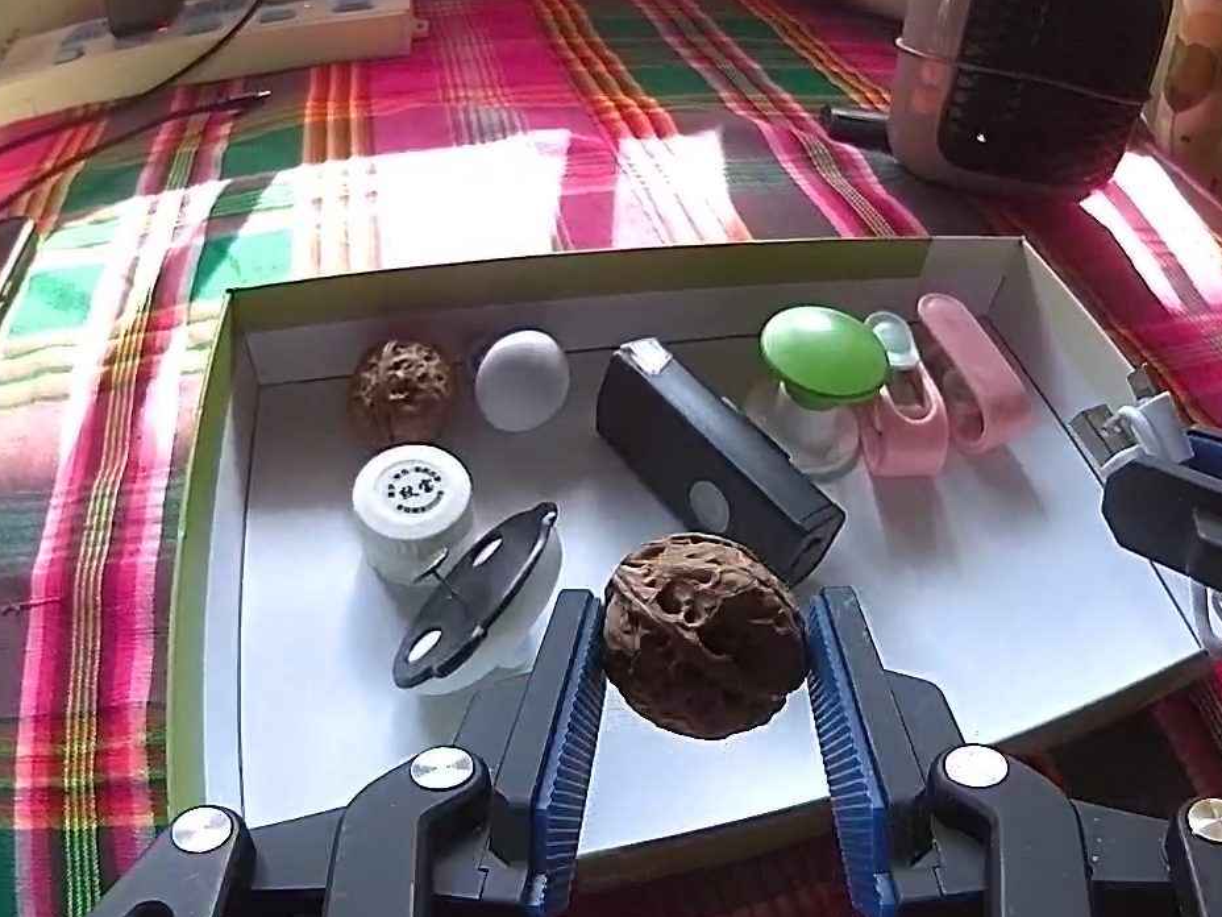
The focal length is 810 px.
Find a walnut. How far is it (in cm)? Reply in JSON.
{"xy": [701, 630], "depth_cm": 10.7}
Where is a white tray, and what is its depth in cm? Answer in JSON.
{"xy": [993, 577], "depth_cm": 19.9}
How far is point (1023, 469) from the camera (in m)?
0.227
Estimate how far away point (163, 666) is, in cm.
14.7
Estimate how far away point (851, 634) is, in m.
0.105
